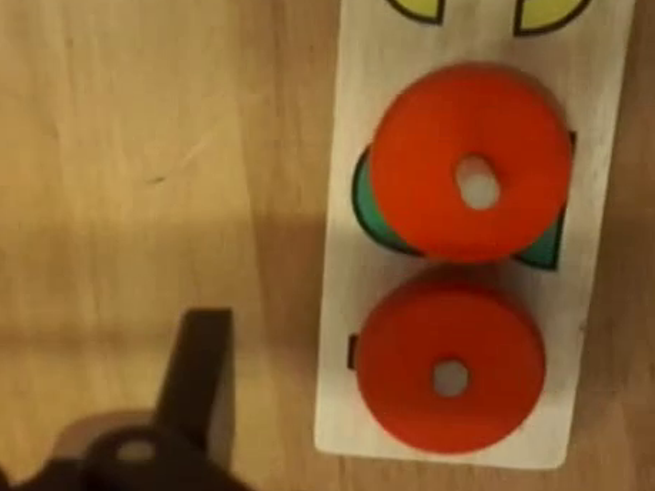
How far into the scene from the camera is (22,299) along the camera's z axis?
22.6 cm

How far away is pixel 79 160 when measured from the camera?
0.704ft

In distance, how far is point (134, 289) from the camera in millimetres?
224

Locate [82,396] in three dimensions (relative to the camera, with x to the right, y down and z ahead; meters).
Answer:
(-0.054, 0.033, 0.233)

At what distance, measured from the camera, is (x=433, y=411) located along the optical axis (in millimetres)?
207

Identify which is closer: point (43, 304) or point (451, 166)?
point (451, 166)

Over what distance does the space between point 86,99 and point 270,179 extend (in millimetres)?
41

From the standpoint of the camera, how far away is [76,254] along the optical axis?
8.73 inches

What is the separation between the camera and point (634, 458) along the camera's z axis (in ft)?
0.763

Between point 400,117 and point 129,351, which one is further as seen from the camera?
point 129,351

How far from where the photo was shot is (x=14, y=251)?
0.729ft

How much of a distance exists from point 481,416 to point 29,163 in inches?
4.14

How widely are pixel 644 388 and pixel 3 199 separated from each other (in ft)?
0.466

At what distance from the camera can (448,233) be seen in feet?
0.629

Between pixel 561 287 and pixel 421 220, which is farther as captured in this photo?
pixel 561 287

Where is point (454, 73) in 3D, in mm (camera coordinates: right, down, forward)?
(23, -32, 193)

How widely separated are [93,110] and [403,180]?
0.218ft

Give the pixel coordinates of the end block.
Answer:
(451,421)
